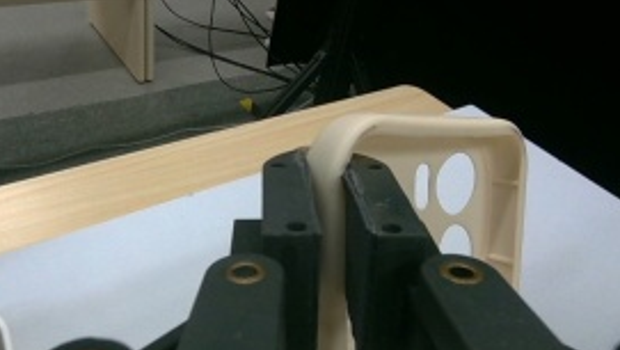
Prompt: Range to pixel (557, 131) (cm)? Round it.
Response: 110 cm.

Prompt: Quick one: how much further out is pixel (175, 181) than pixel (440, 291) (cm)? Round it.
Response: 39 cm.

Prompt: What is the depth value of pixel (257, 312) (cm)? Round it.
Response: 6 cm.

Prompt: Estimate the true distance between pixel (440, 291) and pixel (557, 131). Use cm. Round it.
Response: 116 cm.

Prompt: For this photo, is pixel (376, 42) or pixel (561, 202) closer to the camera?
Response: Pixel (561, 202).

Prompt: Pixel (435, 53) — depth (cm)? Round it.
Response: 132 cm.

